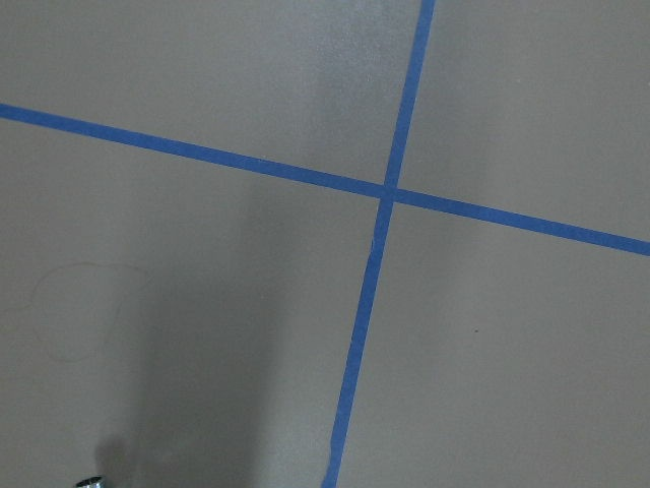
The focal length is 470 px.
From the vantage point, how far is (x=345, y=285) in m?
0.33

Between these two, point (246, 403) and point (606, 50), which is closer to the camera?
point (246, 403)

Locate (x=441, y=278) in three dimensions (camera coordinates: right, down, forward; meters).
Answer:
(0.083, 0.026, 0.336)

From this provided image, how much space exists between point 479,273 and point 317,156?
0.474 ft

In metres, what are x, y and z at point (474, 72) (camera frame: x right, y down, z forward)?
(0.111, -0.125, 0.346)

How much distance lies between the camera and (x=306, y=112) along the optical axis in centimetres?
34.1

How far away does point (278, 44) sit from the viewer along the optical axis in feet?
1.13

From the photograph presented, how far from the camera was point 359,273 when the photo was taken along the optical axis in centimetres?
33.4

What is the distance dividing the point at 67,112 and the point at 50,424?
219 millimetres

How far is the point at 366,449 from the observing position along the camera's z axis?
0.33 meters

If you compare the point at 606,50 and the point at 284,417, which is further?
the point at 606,50

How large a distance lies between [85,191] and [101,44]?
0.11 metres

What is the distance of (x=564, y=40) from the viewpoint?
350 millimetres

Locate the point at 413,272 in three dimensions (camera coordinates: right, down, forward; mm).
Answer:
(63, 22, 336)

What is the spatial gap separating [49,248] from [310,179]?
190 mm

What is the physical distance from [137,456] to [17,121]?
0.25 metres

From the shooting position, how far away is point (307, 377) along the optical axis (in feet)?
1.08

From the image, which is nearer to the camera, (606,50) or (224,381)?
(224,381)

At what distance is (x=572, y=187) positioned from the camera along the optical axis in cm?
34.3

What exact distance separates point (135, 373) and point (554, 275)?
305 mm

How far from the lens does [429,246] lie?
33.7 centimetres
